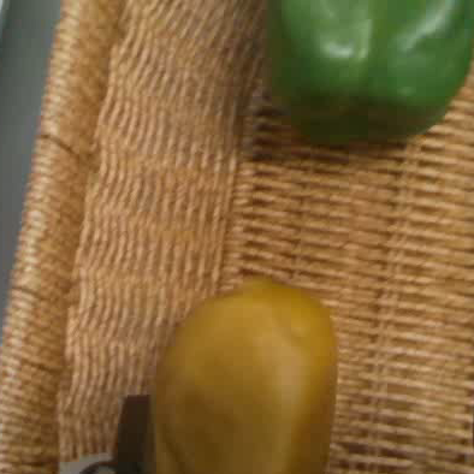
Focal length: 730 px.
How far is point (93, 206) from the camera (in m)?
0.241
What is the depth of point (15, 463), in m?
0.225
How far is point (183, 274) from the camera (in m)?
0.255
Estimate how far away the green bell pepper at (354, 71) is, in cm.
21.1
